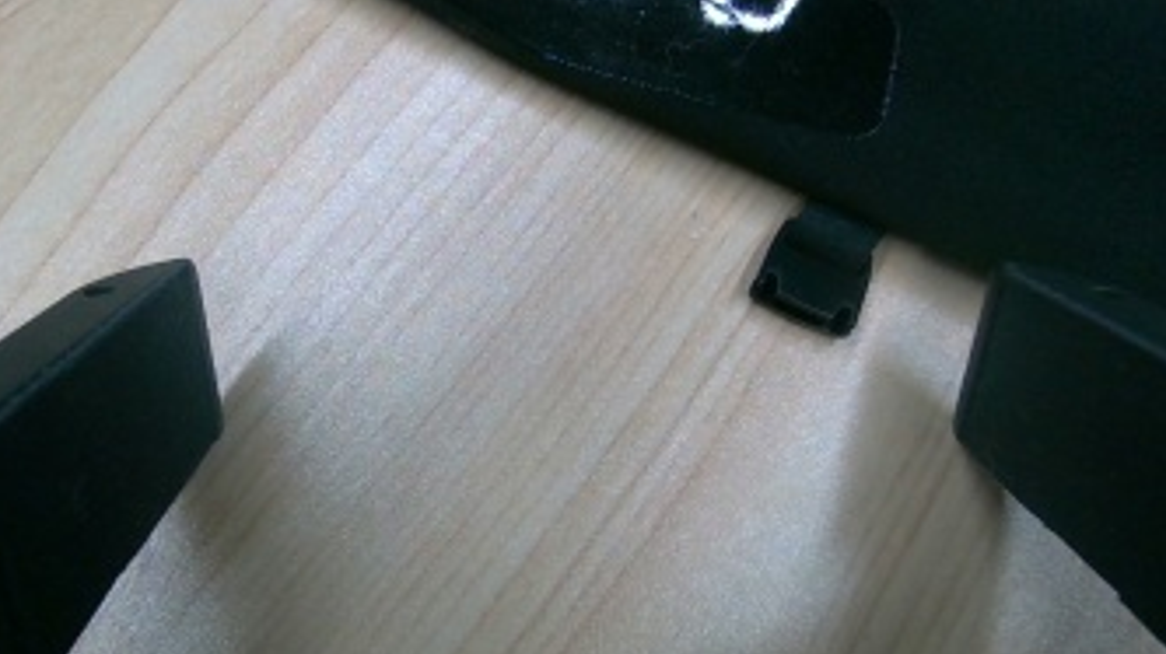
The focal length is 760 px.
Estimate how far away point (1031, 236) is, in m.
0.10
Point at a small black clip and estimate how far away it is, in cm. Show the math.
Pixel: (814, 274)
Opposite edges: (770, 244), (866, 287)
Apparent size = sqrt((866 - 770)^2 + (287 - 244)^2) = 105 px
True size ≈ 1.4 cm
Depth = focal length * true size / apparent size = 760 * 1.4 / 105 = 10.1 cm
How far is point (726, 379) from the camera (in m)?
0.10
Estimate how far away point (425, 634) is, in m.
0.09
